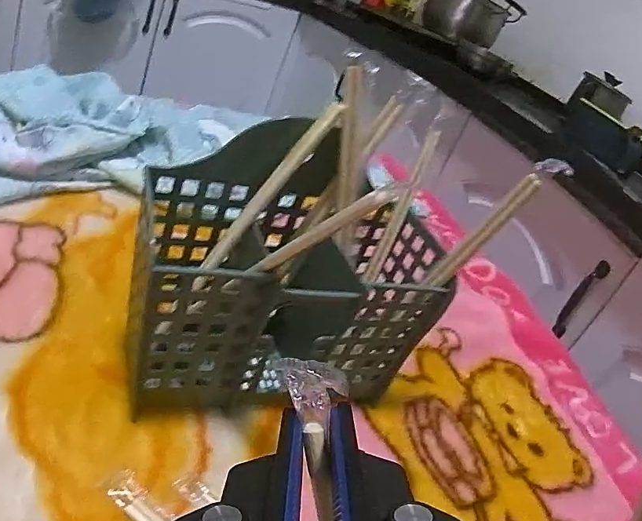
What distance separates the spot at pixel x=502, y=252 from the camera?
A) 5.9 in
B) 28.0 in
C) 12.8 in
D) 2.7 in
B

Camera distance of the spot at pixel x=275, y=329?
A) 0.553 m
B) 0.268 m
B

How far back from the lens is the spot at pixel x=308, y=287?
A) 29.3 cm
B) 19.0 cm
A

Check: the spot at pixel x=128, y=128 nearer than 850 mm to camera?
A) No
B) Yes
B

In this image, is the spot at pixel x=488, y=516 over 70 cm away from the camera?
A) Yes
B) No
B

